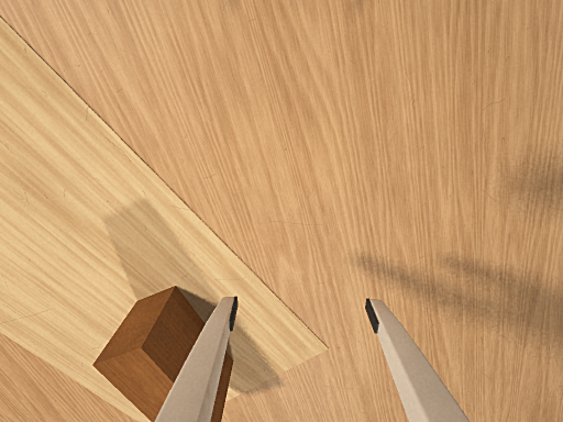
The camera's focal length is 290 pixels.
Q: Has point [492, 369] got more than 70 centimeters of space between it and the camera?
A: No
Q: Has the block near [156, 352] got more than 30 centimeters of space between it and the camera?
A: No
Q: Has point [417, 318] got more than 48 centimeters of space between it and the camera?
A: No
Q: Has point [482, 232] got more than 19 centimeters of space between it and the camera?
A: Yes
